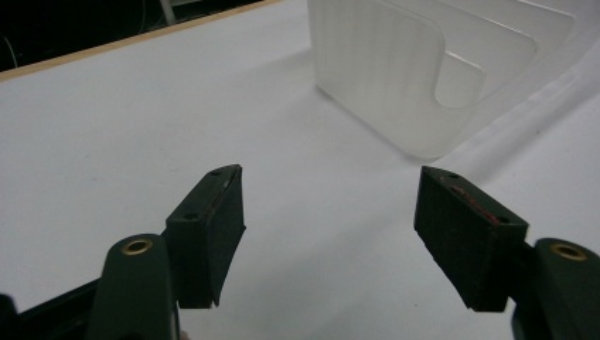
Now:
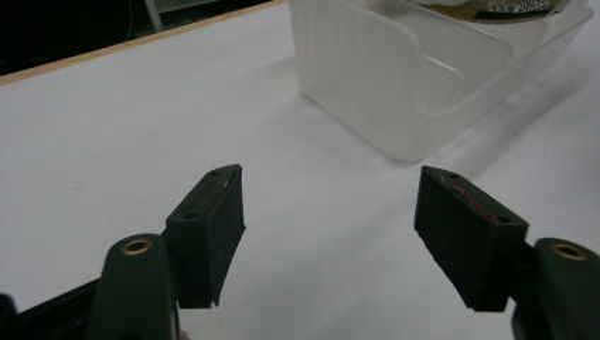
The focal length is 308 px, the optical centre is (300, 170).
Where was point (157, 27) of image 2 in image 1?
[170, 20]
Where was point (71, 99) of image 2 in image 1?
[86, 91]
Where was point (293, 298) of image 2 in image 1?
[307, 295]
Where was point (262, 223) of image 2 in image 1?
[275, 218]
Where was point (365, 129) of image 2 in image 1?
[381, 125]
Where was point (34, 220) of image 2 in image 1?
[50, 210]
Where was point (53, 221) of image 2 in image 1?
[68, 211]
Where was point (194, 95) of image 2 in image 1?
[208, 88]
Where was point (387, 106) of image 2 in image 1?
[405, 102]
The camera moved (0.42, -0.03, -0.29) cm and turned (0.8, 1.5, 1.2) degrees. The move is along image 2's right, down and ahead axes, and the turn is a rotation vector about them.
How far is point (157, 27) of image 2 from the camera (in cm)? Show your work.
Same point in image 1: (170, 20)
Lens distortion: small
Corrected for the turn = (170, 20) rotated by (-0.8, -1.5, -1.2) degrees = (158, 26)
Parallax in x = 158 − 157 = 1 px, too small to triangulate
Depth ≈ 142.2 cm
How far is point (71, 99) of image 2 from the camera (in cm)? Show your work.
Same point in image 1: (86, 91)
Lens distortion: small
Corrected for the turn = (86, 91) rotated by (-0.8, -1.5, -1.2) degrees = (73, 99)
Parallax in x = 73 − 71 = 2 px, too small to triangulate
Depth ≈ 27.2 cm
